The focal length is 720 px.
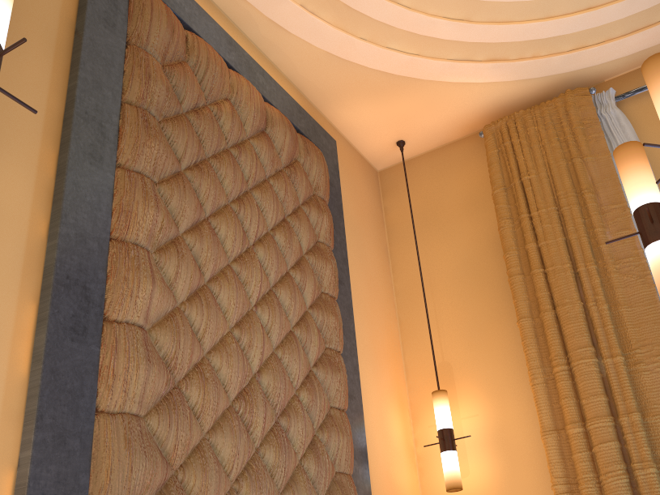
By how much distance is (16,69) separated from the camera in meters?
2.35

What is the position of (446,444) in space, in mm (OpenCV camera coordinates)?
(619, 1044, 3777)

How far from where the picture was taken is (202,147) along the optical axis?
9.87 feet

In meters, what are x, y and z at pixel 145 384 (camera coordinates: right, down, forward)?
(-0.57, 0.42, 2.25)

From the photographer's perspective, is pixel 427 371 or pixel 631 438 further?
pixel 427 371

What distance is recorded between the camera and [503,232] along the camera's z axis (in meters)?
4.14

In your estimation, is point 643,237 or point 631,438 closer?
point 643,237

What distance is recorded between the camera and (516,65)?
13.8 feet

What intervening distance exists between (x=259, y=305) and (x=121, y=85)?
40.1 inches

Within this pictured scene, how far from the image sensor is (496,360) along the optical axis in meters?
4.07

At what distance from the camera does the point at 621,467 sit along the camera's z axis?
3.31m

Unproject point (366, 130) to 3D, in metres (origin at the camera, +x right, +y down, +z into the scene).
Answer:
(0.24, -0.76, 4.68)

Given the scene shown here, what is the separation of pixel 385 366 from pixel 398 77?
5.59 feet

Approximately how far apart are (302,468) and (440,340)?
5.36 ft

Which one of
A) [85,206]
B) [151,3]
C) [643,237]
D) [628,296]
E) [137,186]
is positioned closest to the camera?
[643,237]

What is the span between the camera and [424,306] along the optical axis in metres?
4.45

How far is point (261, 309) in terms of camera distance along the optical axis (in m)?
3.01

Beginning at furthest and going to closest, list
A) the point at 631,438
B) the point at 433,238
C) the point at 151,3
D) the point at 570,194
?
the point at 433,238 > the point at 570,194 > the point at 631,438 > the point at 151,3

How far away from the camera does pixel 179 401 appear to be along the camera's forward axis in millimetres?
2379

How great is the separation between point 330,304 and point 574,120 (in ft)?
6.19

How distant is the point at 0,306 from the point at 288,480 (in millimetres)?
1330

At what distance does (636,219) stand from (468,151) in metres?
2.81

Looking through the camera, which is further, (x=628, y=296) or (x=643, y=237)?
(x=628, y=296)
